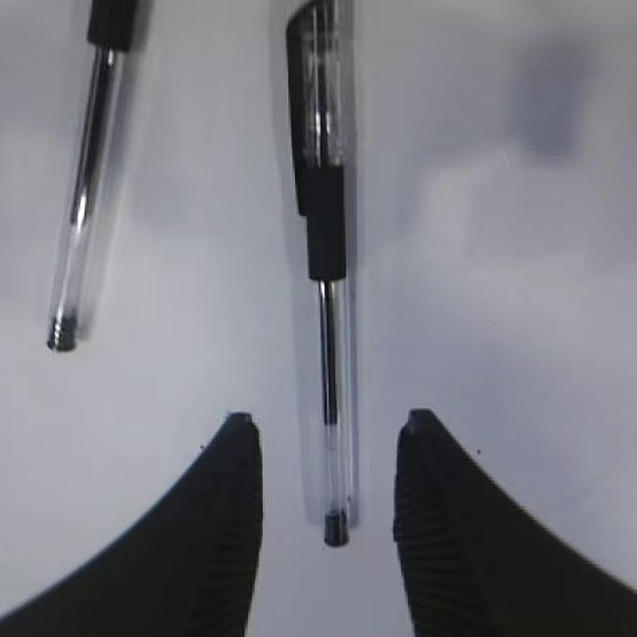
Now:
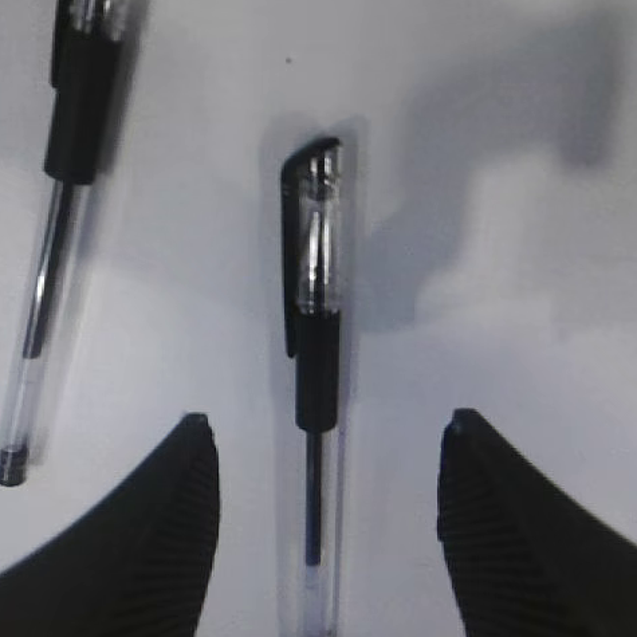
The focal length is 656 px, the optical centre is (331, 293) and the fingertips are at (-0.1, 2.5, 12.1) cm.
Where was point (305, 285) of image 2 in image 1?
[309, 132]
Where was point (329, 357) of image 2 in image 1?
[335, 207]
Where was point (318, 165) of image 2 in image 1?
[317, 15]
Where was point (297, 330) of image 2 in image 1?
[305, 186]
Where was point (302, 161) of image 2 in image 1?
[303, 12]
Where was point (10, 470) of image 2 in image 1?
[61, 335]
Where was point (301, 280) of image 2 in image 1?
[305, 128]
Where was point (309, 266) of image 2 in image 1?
[313, 116]
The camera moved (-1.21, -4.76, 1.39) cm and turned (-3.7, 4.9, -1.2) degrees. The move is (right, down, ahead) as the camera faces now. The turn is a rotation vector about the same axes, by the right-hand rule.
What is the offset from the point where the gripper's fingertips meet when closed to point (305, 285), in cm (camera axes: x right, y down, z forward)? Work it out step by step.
Match in image 1: (309, 132)
Lens distortion: small
With the camera's turn undone = (309, 132) rotated by (3.7, -4.9, 1.2) degrees = (256, 84)
Disparity in y = 84 − 285 = -201 px
Pixels from centre = 84 − 293 = -209 px
Depth = (focal length × move down − pixels from centre × move ahead) / disparity = (656 × (-4.76) − (-209) × 1.39) / (-201) = (-3122.56 − (-290.51)) / (-201) = -2832.05 / (-201) = 14.1 cm
Right of the camera = (x − centre x) × depth / focal length = (305 − 331) × 14.1 / 656 = -0.6 cm
Down from the camera = (y − centre y) × depth / focal length = (285 − 293) × 14.1 / 656 = -0.2 cm
From the fingertips = (right, down, depth) − fingertips = (-0.6, -0.2, 14.1) − (-0.1, 2.5, 12.1) = (-0.5, -2.7, 2.0) cm
Between the fingers? no
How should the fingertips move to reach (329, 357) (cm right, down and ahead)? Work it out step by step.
Match in image 1: (335, 207)
Lens distortion: small
With the camera's turn undone = (335, 207) rotated by (3.7, -4.9, 1.2) degrees = (281, 163)
Disparity in y = 163 − 357 = -194 px
Pixels from centre = 163 − 293 = -130 px
Depth = (focal length × move down − pixels from centre × move ahead) / disparity = (656 × (-4.76) − (-130) × 1.39) / (-194) = (-3122.56 − (-180.7)) / (-194) = -2941.86 / (-194) = 15.2 cm
Right of the camera = (x − centre x) × depth / focal length = (329 − 331) × 15.2 / 656 = 0.0 cm
Down from the camera = (y − centre y) × depth / focal length = (357 − 293) × 15.2 / 656 = 1.5 cm
From the fingertips = (right, down, depth) − fingertips = (0.0, 1.5, 15.2) − (-0.1, 2.5, 12.1) = (0.1, -1.0, 3.1) cm
Between the fingers? no
